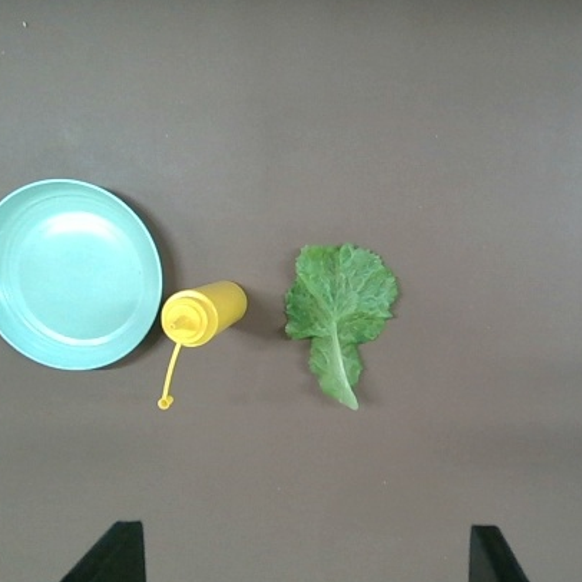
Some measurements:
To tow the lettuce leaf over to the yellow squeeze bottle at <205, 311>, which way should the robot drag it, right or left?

left

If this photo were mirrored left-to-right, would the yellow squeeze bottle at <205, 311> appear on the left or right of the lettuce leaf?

right

